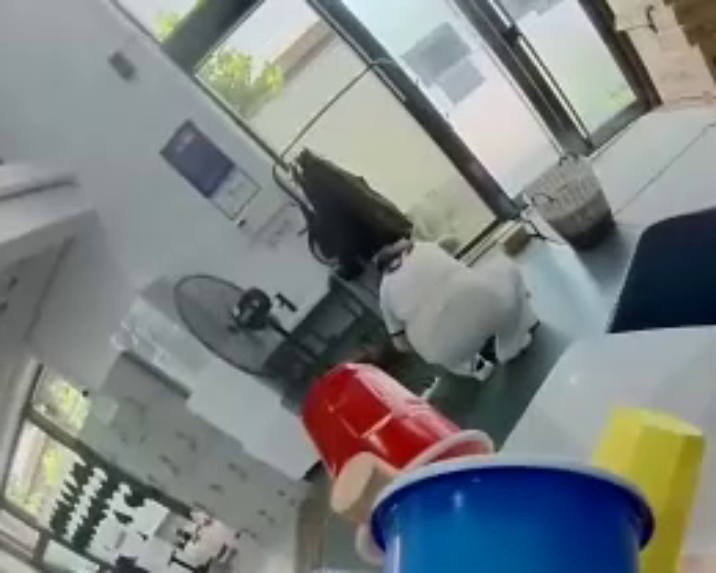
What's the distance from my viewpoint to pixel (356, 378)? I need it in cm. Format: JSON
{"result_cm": 19.8}
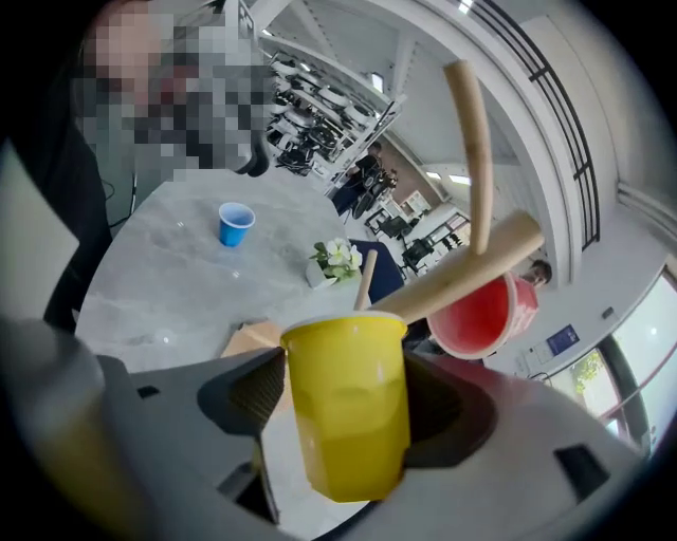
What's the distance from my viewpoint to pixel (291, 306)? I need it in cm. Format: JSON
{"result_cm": 33.5}
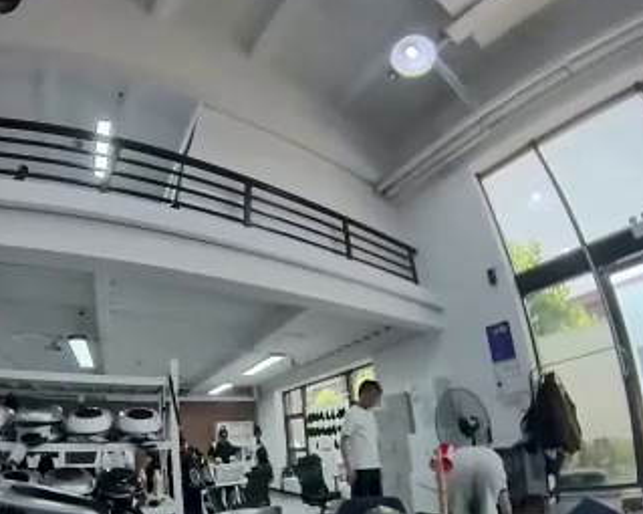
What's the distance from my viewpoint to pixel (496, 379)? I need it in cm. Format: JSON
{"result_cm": 301.9}
